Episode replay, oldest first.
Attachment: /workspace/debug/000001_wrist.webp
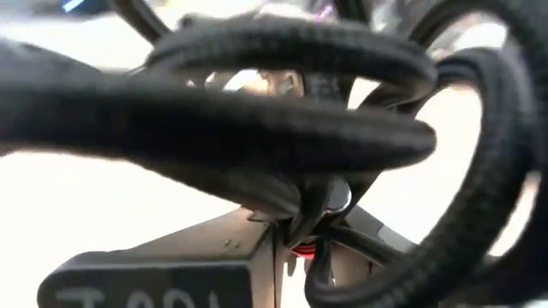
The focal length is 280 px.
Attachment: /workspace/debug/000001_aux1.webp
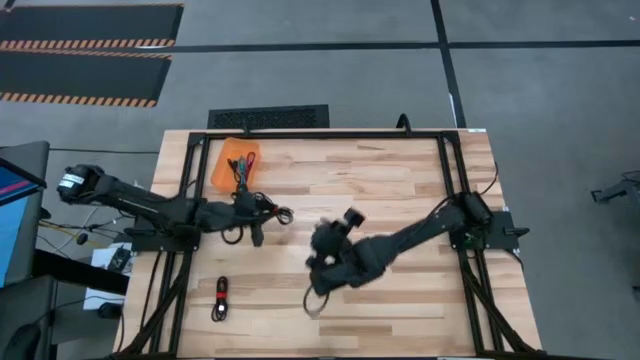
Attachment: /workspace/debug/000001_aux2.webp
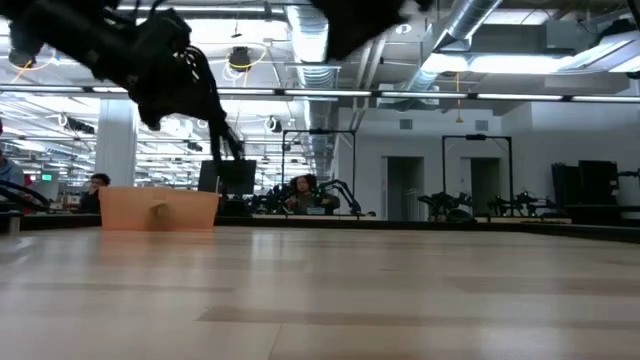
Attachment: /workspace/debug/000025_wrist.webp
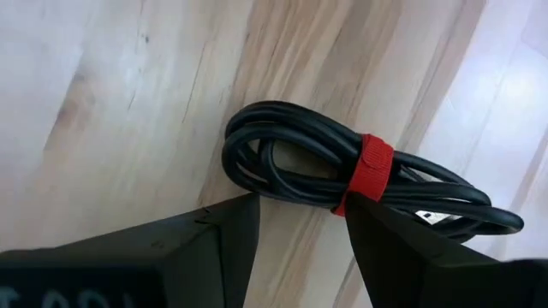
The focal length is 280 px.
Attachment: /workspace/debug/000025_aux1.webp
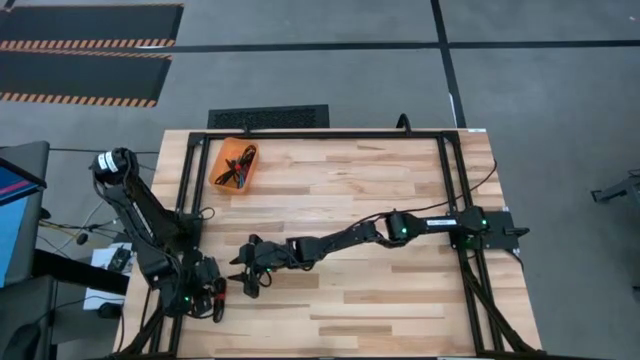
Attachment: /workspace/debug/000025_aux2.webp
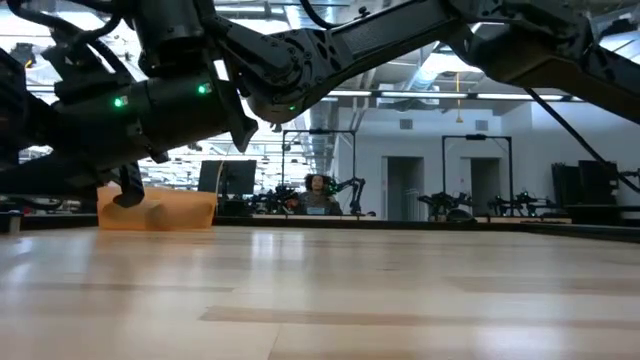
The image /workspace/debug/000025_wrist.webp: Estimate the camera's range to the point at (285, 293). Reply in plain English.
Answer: It's about 12.5 centimetres away.
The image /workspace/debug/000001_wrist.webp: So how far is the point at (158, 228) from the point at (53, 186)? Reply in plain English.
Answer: Approximately 12.8 centimetres.
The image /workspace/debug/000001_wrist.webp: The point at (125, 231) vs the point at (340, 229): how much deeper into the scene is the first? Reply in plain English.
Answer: Roughly 18.4 centimetres farther from the camera.
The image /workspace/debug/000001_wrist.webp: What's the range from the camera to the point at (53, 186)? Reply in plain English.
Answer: It's 28.8 centimetres away.
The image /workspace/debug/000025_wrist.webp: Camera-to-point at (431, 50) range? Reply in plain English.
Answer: Looks like 13.0 centimetres.
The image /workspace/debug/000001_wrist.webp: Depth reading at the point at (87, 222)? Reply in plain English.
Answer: About 26.3 centimetres from the camera.
